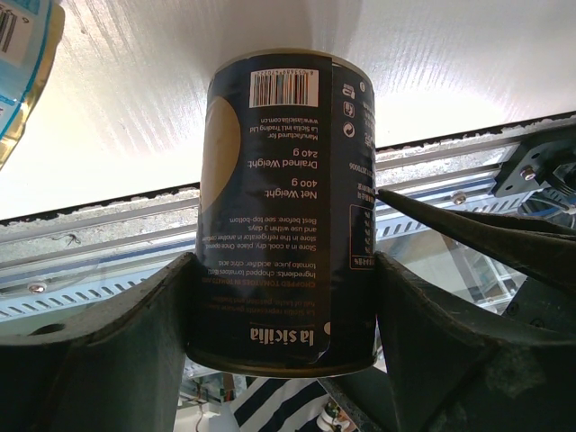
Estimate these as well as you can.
- Camera-to-spot at (355, 193) range (mm)? Tell me briefly.
- Estimated at 120 mm.
- 200 mm — is the steel can seen at (281, 180) closer than that to the camera?
- Yes.
- Give me the depth of the spot at (340, 357). [mm] Tell me briefly.
- It's roughly 106 mm from the lens.
